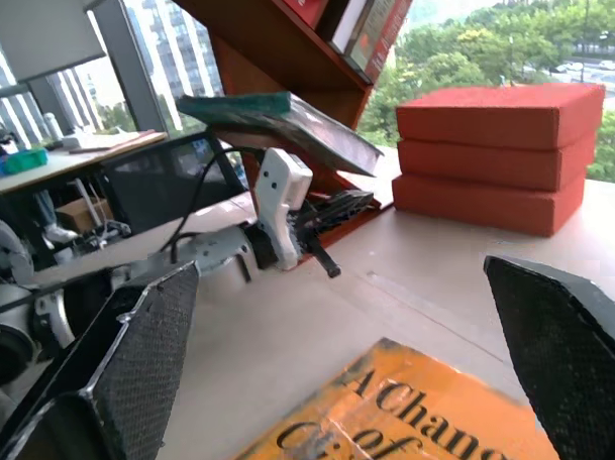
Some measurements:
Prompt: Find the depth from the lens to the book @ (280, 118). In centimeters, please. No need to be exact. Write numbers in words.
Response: Thirty-nine centimetres.

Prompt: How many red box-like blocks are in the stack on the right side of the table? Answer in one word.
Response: Three

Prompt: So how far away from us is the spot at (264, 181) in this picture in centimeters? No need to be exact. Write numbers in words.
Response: Thirty-four centimetres.

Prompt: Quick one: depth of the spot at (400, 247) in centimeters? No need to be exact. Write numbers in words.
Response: Fifty centimetres.

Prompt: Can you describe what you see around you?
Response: I see a pale tabletop with an orange book lying in front of my gripper and a stack of red boxes to the right. Another robot arm reaches in from the left near a book with a teal cover, beside a reddish-brown shelf holding more books. Behind them are large windows with trees and buildings outside.

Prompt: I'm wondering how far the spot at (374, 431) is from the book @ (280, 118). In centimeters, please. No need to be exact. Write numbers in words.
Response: Twenty-eight centimetres.

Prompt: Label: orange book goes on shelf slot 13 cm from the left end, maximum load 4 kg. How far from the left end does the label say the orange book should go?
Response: The label says it should go 13 cm from the left end.

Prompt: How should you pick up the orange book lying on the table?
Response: Grip it gently by an edge.

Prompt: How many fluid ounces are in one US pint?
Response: There are 16 US fluid ounces in one US pint.

